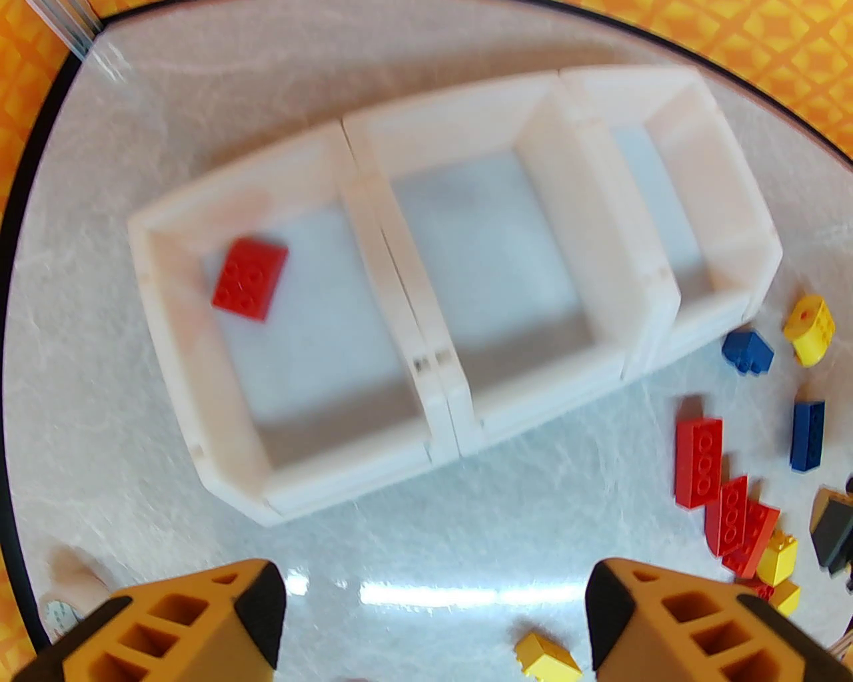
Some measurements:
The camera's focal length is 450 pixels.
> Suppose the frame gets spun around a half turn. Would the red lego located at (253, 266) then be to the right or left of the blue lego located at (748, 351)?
right
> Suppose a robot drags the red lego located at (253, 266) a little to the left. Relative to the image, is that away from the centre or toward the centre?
away from the centre
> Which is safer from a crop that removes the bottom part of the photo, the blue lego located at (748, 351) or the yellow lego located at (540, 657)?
the blue lego
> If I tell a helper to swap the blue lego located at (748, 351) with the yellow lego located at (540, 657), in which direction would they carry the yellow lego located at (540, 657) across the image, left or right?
right
